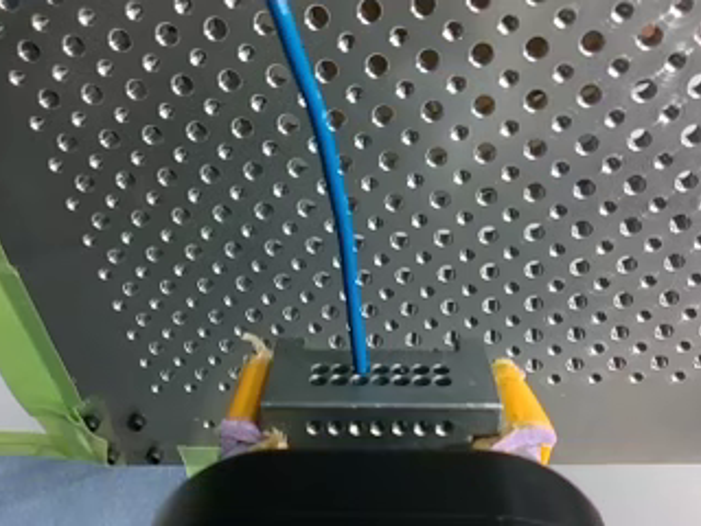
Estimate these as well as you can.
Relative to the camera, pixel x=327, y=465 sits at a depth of 82 mm.
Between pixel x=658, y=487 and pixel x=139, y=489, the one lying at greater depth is pixel x=139, y=489.
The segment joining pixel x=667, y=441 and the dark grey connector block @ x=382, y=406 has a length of 303 mm.
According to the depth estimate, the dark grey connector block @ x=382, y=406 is 112 mm from the camera.
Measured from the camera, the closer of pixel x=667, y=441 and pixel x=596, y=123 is pixel x=596, y=123.
